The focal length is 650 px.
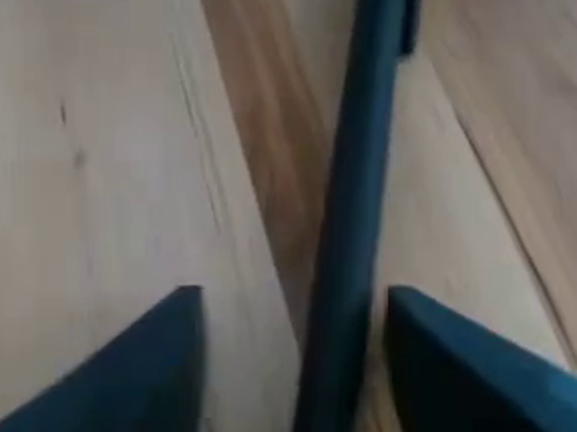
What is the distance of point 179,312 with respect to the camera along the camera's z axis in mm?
92

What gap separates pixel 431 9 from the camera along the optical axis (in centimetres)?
13.0

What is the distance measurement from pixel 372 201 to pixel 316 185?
0.011 metres

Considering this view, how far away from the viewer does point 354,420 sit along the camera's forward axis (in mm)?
96

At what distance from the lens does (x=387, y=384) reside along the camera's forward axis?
3.89 inches

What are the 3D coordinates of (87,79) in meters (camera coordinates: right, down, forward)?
(-0.036, -0.025, 0.114)

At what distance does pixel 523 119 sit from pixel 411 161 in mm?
25

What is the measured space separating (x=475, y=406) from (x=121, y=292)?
54 millimetres

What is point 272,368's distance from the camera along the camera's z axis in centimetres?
9.8

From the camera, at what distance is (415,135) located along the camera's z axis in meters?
0.117

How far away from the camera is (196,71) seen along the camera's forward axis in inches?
4.61

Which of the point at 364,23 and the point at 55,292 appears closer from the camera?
the point at 55,292

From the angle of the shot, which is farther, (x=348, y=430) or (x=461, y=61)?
(x=461, y=61)

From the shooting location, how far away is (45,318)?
0.320ft

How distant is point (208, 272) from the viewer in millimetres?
102

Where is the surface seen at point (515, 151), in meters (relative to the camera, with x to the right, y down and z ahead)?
(0.040, -0.012, 0.119)

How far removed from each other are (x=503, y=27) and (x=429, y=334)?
0.235ft

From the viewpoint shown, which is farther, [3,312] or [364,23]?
[364,23]

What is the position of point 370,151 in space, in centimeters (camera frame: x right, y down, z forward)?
(1.3, -1.1, 10.9)
